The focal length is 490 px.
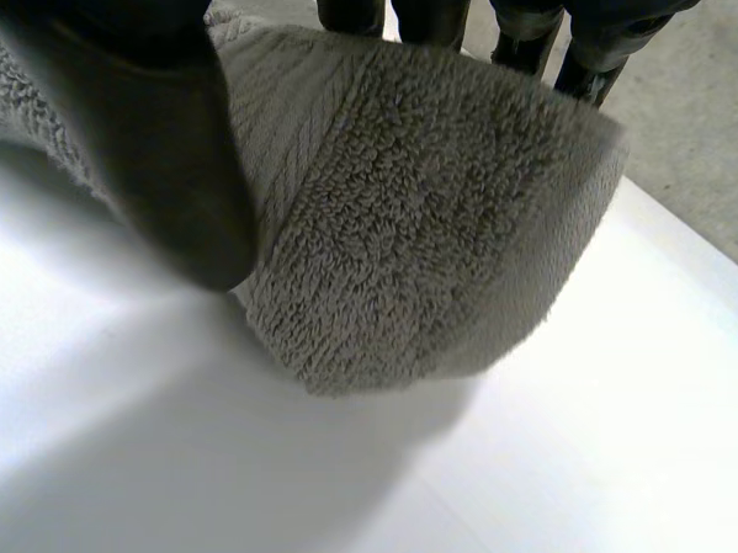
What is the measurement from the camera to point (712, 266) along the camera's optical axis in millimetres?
512

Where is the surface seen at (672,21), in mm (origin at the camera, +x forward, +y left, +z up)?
(507, -315, 265)

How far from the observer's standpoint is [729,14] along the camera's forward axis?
48.1 cm

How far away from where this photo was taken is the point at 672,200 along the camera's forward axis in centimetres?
56.1

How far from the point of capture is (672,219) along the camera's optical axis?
53.6 centimetres

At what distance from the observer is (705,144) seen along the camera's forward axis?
0.526 metres

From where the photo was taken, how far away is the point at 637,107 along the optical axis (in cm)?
54.9

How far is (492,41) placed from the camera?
608mm

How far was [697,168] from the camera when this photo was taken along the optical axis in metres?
0.537

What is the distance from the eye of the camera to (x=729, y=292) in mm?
491

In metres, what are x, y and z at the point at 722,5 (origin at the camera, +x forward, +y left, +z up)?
(0.482, -0.348, 0.267)

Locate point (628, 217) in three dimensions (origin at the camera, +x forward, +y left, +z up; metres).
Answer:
(0.507, -0.270, 0.061)
